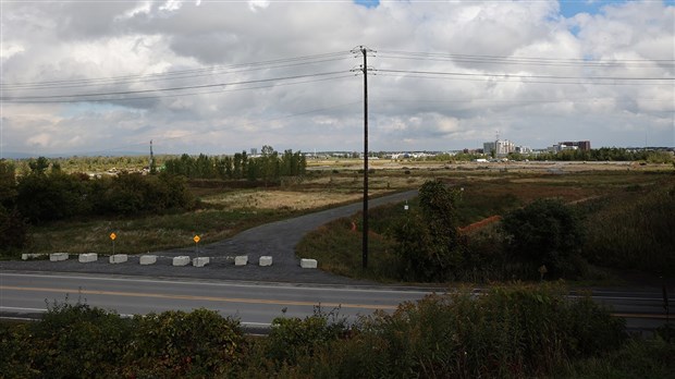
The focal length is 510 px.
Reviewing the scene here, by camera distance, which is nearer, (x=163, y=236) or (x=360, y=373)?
(x=360, y=373)

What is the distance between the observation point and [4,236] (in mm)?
31875

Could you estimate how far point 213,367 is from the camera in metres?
9.39

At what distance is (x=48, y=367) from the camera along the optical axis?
9875 mm

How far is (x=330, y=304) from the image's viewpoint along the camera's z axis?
18.4m

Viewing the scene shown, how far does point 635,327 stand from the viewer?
46.8 ft

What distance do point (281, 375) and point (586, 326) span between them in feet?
18.7

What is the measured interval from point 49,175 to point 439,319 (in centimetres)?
5316

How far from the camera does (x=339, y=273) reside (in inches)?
986

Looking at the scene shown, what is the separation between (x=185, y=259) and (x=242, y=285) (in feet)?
20.1

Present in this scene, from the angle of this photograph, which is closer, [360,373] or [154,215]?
[360,373]

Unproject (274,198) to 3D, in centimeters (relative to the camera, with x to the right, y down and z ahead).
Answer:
(-892, 132, 7331)

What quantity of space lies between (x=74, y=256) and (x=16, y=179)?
25.4 metres

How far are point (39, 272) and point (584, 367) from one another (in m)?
25.1

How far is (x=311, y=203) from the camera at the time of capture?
65.6 metres

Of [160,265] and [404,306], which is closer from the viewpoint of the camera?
[404,306]

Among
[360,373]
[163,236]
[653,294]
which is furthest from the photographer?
[163,236]

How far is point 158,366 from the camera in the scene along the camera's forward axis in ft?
30.5

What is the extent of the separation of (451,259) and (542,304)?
1587cm

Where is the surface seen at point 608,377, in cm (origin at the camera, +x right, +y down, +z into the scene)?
(402, 279, 764)

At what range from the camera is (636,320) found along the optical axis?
603 inches

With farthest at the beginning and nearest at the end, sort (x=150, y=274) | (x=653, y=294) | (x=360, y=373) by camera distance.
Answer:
(x=150, y=274) > (x=653, y=294) > (x=360, y=373)

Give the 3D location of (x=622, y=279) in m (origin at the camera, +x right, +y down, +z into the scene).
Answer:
(13.30, 4.20, 24.03)
